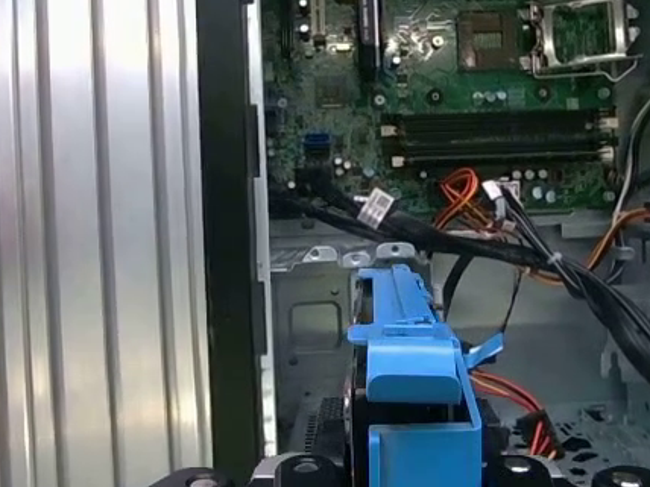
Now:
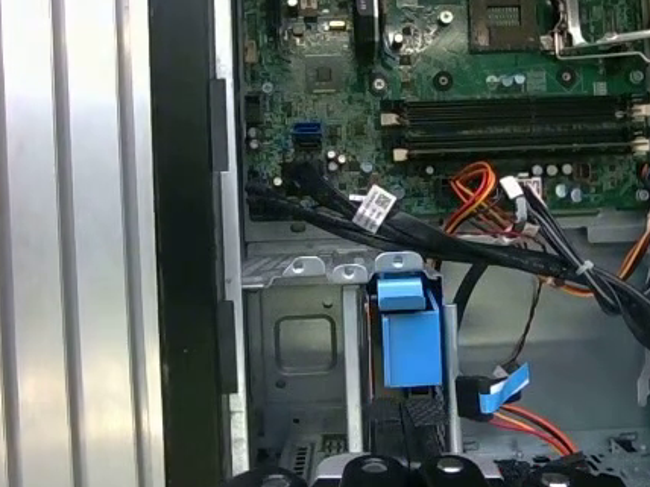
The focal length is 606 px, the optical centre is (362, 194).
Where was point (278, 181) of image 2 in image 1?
[292, 184]
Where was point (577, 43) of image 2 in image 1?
[552, 64]
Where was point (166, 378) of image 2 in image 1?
[211, 342]
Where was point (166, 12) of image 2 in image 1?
[211, 53]
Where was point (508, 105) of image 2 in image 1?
[491, 118]
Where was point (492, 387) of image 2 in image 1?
[470, 350]
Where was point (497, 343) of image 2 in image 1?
[482, 326]
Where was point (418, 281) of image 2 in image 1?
[411, 268]
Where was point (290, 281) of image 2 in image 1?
[307, 267]
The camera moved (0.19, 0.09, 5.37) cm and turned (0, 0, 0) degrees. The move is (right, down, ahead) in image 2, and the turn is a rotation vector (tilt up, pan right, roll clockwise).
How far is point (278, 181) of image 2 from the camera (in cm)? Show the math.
In image 1: (292, 184)
Lens distortion: small
With the camera's turn undone = (292, 184) rotated by (0, 0, 0) degrees = (292, 184)
Shift in x = 292 − 278 = 14 px
Pixels from centre = 292 − 362 = -70 px
Depth = (focal length × move right − pixels from centre × move ahead) / shift = (606 × 0.19 − (-70) × 5.37) / 14 = (115.14 − (-375.9)) / 14 = 491.04 / 14 = 35.1 cm
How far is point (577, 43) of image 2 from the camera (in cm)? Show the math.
In image 1: (552, 64)
Lens distortion: small
With the camera's turn undone = (552, 64) rotated by (0, 0, 0) degrees = (552, 64)
Shift in x = 552 − 577 = -25 px
Pixels from centre = 552 − 362 = 190 px
Depth = (focal length × move right − pixels from centre × move ahead) / shift = (606 × 0.19 − 190 × 5.37) / (-25) = (115.14 − 1020.3) / (-25) = -905.16 / (-25) = 36.2 cm
